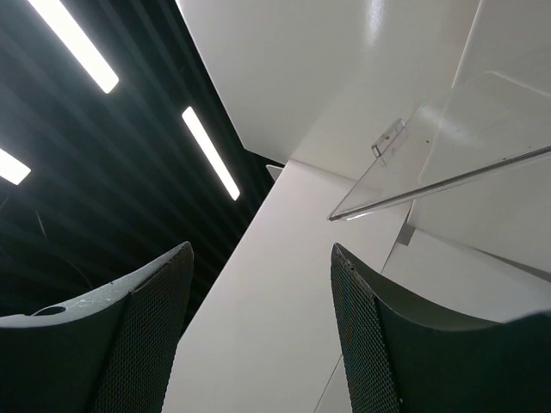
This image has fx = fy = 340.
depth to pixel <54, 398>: 0.06 meters.
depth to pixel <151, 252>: 2.46 meters.
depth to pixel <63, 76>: 1.51 meters.
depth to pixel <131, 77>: 1.81 meters.
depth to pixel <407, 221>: 1.03 meters.
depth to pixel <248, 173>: 3.29 meters.
